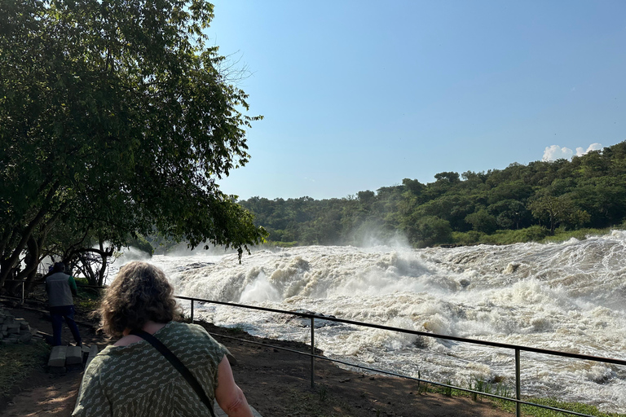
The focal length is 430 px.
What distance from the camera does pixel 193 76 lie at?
364 inches

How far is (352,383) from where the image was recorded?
7277 millimetres

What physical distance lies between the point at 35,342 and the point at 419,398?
6.29 metres

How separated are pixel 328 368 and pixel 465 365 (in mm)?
3565

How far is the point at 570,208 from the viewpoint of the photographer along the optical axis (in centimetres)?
3828

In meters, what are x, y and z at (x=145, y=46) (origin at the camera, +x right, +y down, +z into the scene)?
(-3.10, -3.00, 8.05)

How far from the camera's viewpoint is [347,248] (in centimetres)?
3716

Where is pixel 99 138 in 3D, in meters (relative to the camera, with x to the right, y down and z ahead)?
(-3.42, -1.12, 6.96)

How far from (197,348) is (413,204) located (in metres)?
63.4

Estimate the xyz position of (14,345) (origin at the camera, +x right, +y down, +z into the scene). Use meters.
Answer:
(-4.66, 2.14, 6.79)

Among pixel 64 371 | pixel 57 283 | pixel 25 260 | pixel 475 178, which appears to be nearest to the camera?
pixel 64 371

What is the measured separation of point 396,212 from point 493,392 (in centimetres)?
5736

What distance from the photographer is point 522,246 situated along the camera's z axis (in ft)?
80.4

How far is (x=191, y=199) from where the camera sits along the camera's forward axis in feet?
30.6

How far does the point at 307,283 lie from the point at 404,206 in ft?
145

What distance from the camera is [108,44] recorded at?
788 centimetres

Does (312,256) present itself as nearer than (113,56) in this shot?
No

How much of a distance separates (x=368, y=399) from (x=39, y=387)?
4.33 m

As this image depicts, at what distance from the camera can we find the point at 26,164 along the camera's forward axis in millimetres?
6246

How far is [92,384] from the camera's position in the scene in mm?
1565

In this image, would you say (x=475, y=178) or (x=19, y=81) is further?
(x=475, y=178)

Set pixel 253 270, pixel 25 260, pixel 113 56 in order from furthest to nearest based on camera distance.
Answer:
pixel 253 270, pixel 25 260, pixel 113 56

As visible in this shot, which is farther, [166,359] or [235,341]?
[235,341]
